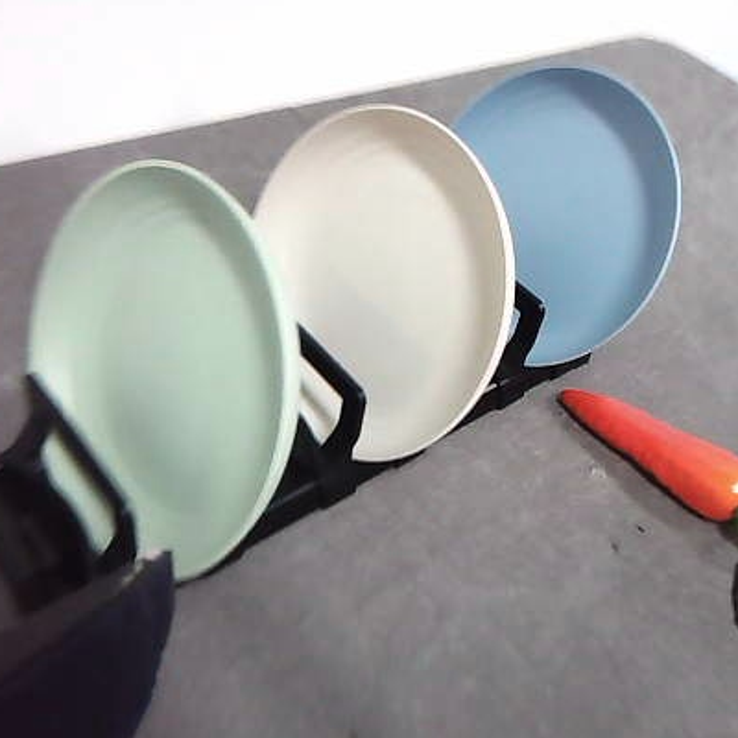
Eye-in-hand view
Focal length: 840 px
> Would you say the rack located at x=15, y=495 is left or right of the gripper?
left
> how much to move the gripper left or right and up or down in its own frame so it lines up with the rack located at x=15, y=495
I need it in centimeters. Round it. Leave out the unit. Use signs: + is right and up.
(-23, -13)
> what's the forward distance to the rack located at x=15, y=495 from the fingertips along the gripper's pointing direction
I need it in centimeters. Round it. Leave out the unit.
28
